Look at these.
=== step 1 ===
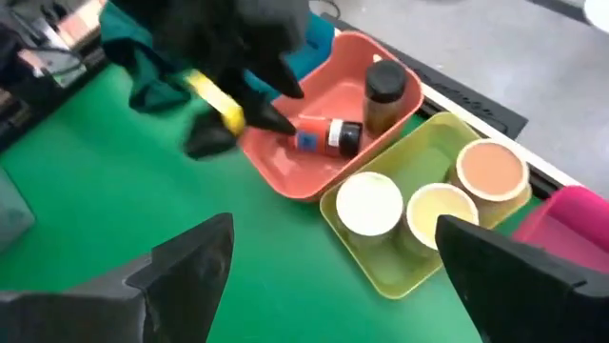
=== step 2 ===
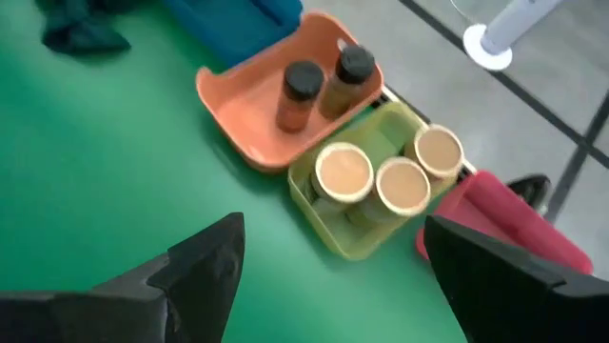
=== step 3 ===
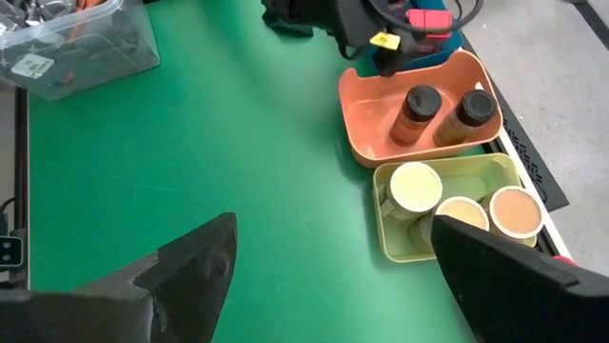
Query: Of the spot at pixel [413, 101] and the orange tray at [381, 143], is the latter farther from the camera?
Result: yes
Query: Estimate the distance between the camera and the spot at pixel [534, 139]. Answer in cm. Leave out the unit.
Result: 136.2
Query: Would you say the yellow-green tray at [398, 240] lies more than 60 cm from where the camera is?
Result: no
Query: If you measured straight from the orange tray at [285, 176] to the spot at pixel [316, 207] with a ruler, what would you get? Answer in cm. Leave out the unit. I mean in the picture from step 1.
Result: 5.8
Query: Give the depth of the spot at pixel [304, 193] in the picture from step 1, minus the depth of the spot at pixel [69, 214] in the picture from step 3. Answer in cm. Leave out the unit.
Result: -7.9
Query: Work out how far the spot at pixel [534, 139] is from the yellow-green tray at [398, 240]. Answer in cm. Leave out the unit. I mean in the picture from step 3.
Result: 129.3
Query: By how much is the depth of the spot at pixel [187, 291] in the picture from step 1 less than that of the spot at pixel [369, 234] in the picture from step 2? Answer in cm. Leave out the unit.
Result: 30.7
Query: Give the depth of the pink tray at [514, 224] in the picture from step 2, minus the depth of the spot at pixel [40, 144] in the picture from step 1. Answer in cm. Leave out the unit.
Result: -8.3
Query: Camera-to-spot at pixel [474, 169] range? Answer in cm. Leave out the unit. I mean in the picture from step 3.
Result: 43.9
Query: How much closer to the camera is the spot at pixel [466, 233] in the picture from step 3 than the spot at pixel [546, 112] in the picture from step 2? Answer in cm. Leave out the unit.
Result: 161.2
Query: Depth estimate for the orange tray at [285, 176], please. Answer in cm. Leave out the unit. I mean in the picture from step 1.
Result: 41.5
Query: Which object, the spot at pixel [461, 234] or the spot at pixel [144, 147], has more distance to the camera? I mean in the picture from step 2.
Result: spot at pixel [144, 147]
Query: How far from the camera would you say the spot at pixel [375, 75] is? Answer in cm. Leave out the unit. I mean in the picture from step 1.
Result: 32.7
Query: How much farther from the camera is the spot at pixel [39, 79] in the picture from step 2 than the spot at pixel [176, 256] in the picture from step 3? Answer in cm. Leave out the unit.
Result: 31.8
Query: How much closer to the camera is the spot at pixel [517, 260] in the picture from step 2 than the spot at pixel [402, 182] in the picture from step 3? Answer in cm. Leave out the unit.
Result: 28.6
